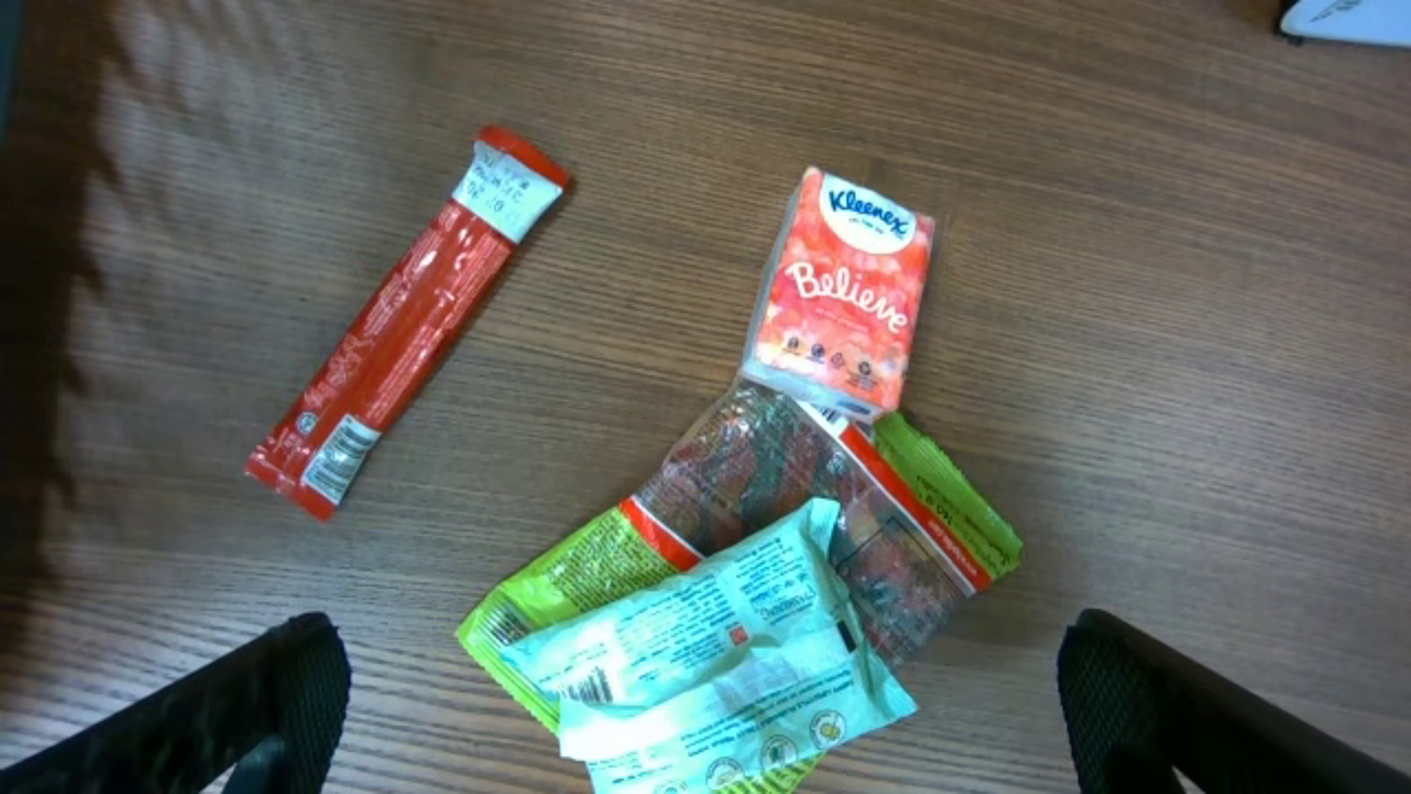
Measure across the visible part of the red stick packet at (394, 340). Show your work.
Actual size ≈ 15.2 cm
Opposite edges: (284, 494), (533, 146)
Size in pixels = √((533 − 284)² + (494 − 146)²) = 428 px
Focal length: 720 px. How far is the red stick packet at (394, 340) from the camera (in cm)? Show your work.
Depth = focal length × actual size / size in pixels = 720 × 15.2 / 428 = 25.6 cm
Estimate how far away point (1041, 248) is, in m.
0.283
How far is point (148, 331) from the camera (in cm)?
24.7
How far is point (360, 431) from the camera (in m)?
0.251
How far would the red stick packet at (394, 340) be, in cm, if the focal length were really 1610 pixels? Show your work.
Depth = focal length × actual size / size in pixels = 1610 × 15.2 / 428 = 57.2 cm
